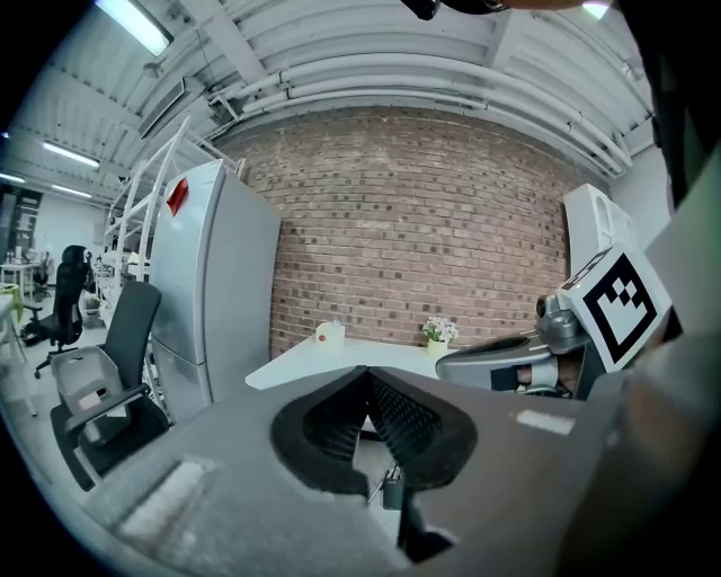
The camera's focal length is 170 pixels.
The real-world distance between the box at pixel (329, 334) and point (237, 160) is approximately 169 cm.
The camera sees point (395, 251) at a depth of 96 cm.
Along the camera's viewing axis, point (252, 265) is 79 cm out.
From the lens, the box at pixel (329, 334) is about 78 cm away.
In terms of distance to the camera, between point (237, 160) and point (383, 419) the larger belongs to point (237, 160).
